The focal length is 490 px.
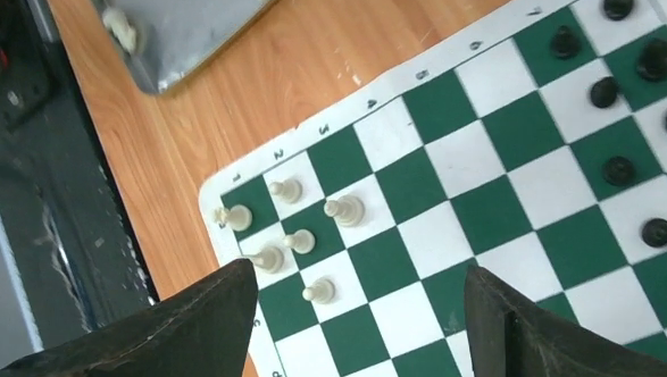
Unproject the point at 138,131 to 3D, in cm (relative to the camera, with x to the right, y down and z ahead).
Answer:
(-15.3, -4.5, 40.3)

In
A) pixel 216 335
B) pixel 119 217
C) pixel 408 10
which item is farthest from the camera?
pixel 119 217

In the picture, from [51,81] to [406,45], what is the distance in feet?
1.031

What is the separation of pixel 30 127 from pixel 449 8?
0.372 metres

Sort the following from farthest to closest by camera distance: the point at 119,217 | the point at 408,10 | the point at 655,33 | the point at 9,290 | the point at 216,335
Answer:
the point at 9,290
the point at 119,217
the point at 408,10
the point at 655,33
the point at 216,335

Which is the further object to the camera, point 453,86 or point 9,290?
point 9,290

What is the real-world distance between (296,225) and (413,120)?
104 mm

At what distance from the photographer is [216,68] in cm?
37.8

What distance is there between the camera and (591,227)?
0.838 ft

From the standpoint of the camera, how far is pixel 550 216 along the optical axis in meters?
0.265

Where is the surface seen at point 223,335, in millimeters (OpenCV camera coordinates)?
(-26, 36, 120)

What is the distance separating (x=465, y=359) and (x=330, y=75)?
203 mm

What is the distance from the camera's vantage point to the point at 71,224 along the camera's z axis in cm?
42.1

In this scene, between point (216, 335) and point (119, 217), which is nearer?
point (216, 335)

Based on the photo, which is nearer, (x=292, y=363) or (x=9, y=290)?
(x=292, y=363)

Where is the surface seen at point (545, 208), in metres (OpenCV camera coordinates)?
(0.121, 0.011, 0.267)

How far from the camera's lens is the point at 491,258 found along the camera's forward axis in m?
0.276

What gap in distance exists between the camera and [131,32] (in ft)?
1.331

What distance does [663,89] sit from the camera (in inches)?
9.80

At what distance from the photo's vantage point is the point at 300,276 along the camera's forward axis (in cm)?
32.7

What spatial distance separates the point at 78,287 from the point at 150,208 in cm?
9.4

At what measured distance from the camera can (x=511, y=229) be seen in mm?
273

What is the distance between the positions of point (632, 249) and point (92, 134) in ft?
1.345
